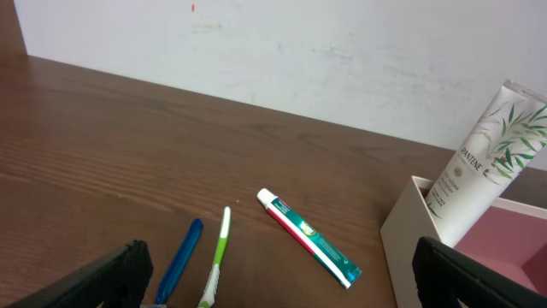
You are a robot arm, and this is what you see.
(1) sideways move needed to align with the white cap, in cm? Just the number. Count right as positive.
Solution: -1.3
(2) Is the target, the toothpaste tube near (340,266), left or right of where the fingers are?
Solution: right
(3) How far does the hand need to go straight ahead to be even with the toothpaste tube near (340,266), in cm? Just the number.
Solution: 13.6
